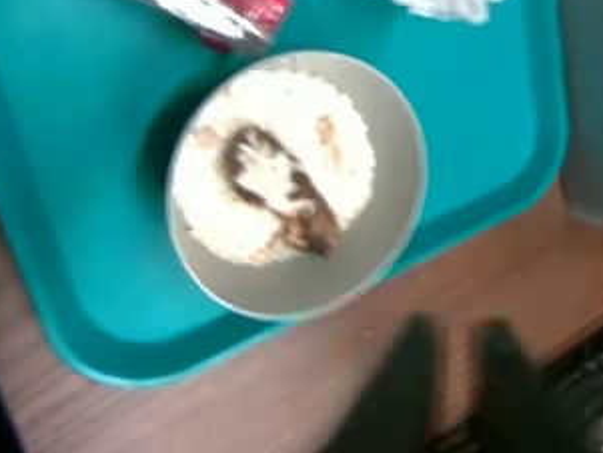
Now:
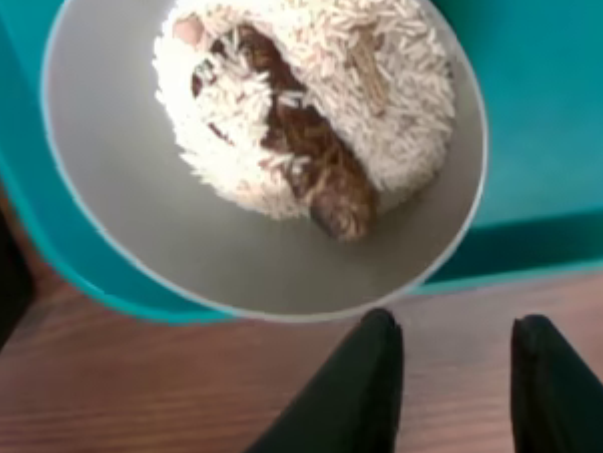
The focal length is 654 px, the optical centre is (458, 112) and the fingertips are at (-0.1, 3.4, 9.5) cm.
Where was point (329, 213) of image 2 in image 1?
[322, 236]
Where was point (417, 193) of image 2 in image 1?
[357, 217]
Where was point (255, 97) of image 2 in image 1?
[281, 167]
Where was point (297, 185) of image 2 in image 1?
[307, 219]
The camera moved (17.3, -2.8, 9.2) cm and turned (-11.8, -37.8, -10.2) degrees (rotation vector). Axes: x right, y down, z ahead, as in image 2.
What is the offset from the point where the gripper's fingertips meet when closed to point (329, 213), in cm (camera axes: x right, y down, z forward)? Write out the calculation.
Same point in image 1: (322, 236)
Lens distortion: small
Without the rotation = (322, 236) rotated by (11.8, 37.8, 10.2) degrees = (766, 114)
Shift in x = 766 - 329 = 437 px
Pixels from centre = 766 - 458 = 308 px
Depth = (focal length · move right - pixels from centre · move ahead) / shift = (654 · 17.3 - 308 · 9.2) / 437 = (11314.2 - 2833.6) / 437 = 8480.6 / 437 = 19.4 cm
Right of the camera = (x - centre x) · depth / focal length = (329 - 458) · 19.4 / 654 = -3.8 cm
Down from the camera = (y - centre y) · depth / focal length = (213 - 112) · 19.4 / 654 = 3.0 cm
Offset = (right, down, depth) - fingertips = (-3.8, 3.0, 19.4) - (-0.1, 3.4, 9.5) = (-3.7, -0.4, 9.9) cm
Is that point where the fingertips would close? no
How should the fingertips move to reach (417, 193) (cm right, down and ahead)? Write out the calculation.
Same point in image 1: (357, 217)
Lens distortion: small
Without the rotation = (357, 217) rotated by (11.8, 37.8, 10.2) degrees = (811, 103)
Shift in x = 811 - 417 = 394 px
Pixels from centre = 811 - 458 = 353 px
Depth = (focal length · move right - pixels from centre · move ahead) / shift = (654 · 17.3 - 353 · 9.2) / 394 = (11314.2 - 3247.6) / 394 = 8066.6 / 394 = 20.5 cm
Right of the camera = (x - centre x) · depth / focal length = (417 - 458) · 20.5 / 654 = -1.3 cm
Down from the camera = (y - centre y) · depth / focal length = (193 - 112) · 20.5 / 654 = 2.5 cm
Offset = (right, down, depth) - fingertips = (-1.3, 2.5, 20.5) - (-0.1, 3.4, 9.5) = (-1.2, -0.9, 11.0) cm
Is that point where the fingertips would close? no
